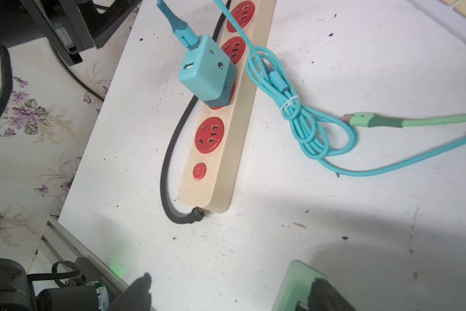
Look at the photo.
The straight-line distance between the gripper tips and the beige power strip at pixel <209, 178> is 116 millimetres.
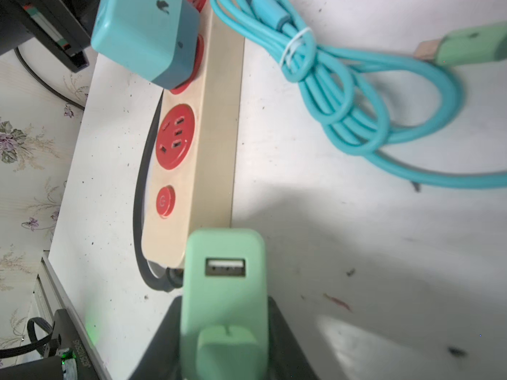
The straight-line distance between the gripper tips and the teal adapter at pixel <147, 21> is 123 millimetres.
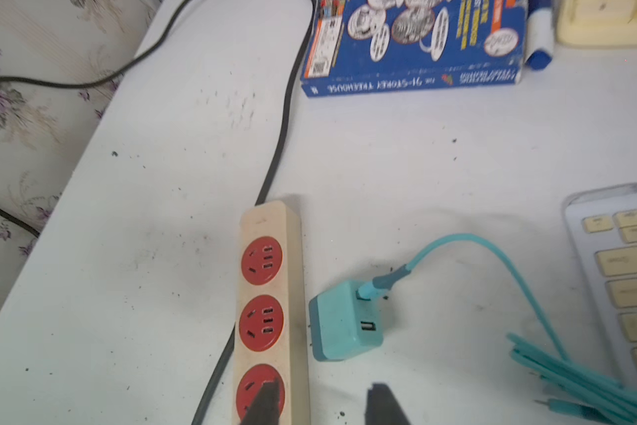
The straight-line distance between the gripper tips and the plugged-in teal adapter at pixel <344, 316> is 125 millimetres.
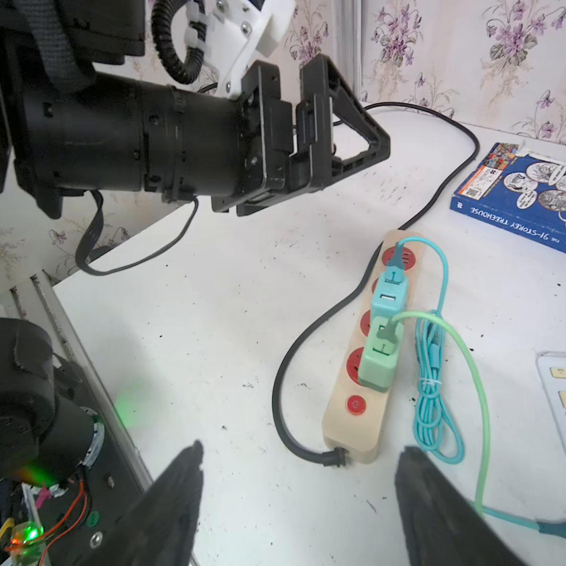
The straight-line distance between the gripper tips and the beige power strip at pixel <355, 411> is 183 millimetres.
